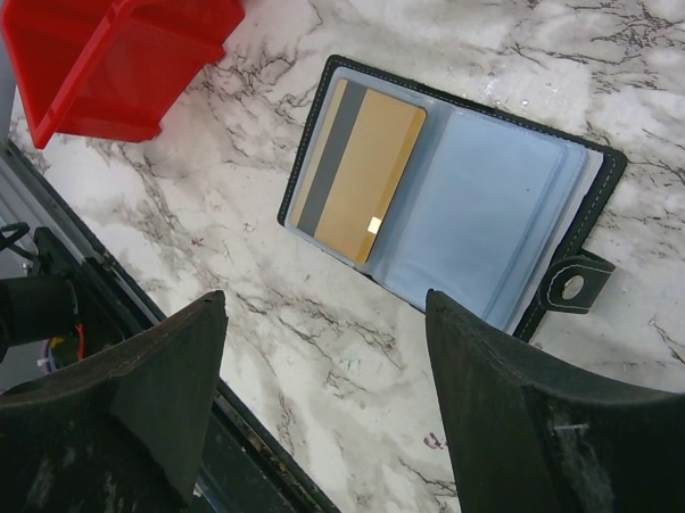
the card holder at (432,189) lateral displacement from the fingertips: Right 50 mm
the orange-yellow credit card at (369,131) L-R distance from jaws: Right 21 mm
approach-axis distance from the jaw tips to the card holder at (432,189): 76 mm
